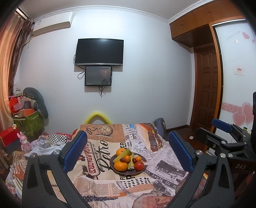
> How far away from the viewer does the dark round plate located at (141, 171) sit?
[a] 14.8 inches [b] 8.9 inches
[a]
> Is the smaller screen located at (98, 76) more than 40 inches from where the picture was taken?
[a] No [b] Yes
[b]
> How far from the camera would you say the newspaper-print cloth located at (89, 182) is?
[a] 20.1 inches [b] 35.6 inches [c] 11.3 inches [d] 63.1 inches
[c]
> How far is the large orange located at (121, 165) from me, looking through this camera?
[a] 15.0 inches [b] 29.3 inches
[a]
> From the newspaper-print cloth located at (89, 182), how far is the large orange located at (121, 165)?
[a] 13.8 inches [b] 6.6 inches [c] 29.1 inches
[b]
